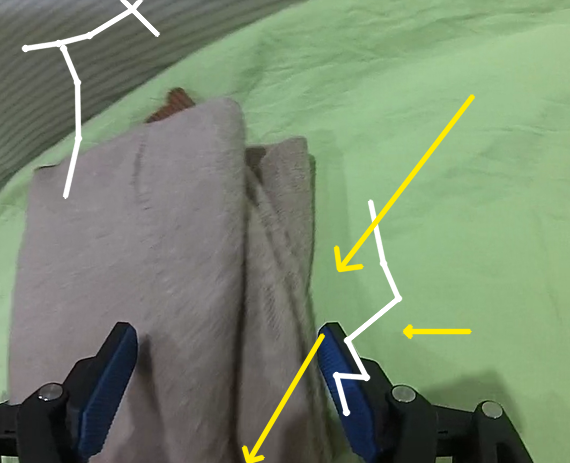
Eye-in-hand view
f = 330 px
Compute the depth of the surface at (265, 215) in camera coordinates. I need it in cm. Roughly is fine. Approx. 14 centimetres
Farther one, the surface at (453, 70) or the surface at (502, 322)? The surface at (453, 70)
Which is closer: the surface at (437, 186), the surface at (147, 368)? The surface at (147, 368)
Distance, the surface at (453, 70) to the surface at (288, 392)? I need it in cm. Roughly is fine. Approx. 19 centimetres
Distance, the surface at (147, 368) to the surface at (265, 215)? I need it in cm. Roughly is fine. Approx. 8 centimetres
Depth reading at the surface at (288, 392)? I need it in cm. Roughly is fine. Approx. 11 centimetres
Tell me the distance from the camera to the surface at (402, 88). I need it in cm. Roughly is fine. Approx. 17 centimetres
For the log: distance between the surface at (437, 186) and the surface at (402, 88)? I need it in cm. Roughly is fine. Approx. 7 centimetres
